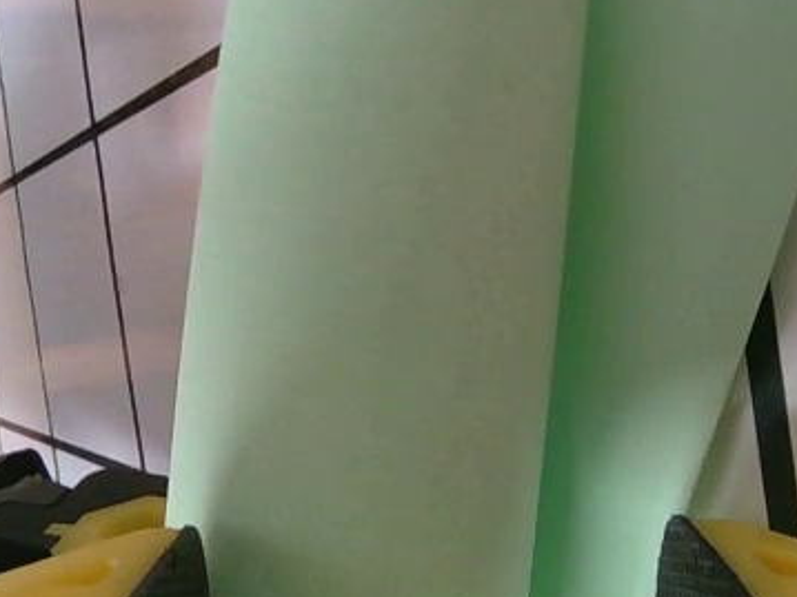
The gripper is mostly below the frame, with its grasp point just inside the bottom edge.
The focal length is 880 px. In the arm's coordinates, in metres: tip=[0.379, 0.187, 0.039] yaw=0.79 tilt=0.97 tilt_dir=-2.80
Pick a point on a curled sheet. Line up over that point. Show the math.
Curled sheet: at (394, 260)
Spot straight below the gripper: (433, 570)
Error right in the picture ≈ 0.001 m
Error up in the picture ≈ 0.033 m
Picture right, in the arm's axes = (cos(yaw), sin(yaw)) = (cos(0.79), sin(0.79)) = (0.704, 0.710)
Picture up, in the arm's axes = (-sin(yaw), cos(yaw)) = (-0.710, 0.704)
Move = error right * picture right + error up * picture up = 0.001 * (0.704, 0.710) + 0.033 * (-0.710, 0.704) = (-0.023, 0.024) m
Goal = tip + move = (0.379, 0.187) + (-0.023, 0.024) = (0.356, 0.211) m
Length of the move = sqrt((-0.023)^2 + 0.024^2) = 0.033 m
Lined up to begin with (within 0.02 m)? 0.033 >= 0.02, so no
